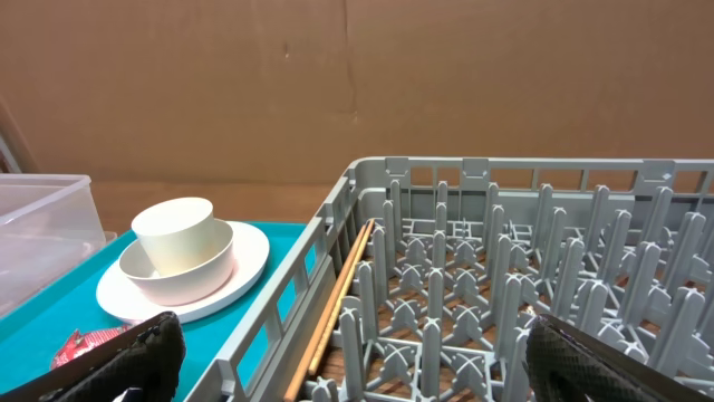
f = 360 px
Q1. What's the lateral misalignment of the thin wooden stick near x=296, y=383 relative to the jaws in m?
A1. left: 0.042

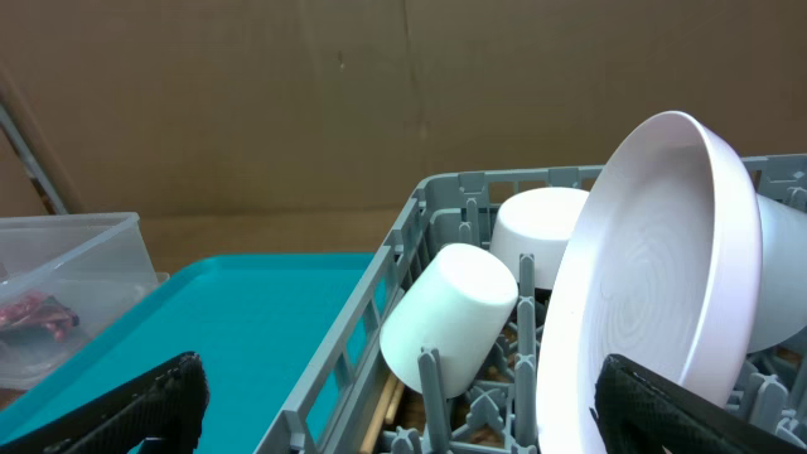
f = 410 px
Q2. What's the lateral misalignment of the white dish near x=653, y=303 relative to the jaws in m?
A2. right: 0.128

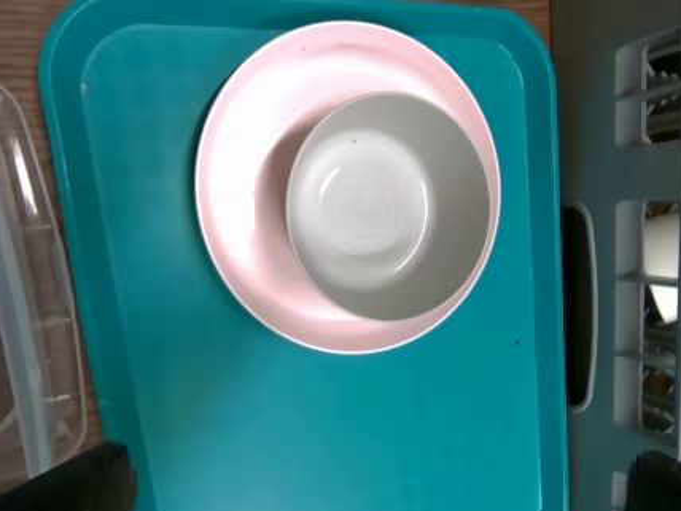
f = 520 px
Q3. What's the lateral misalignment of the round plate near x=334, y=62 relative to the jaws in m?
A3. left: 0.028

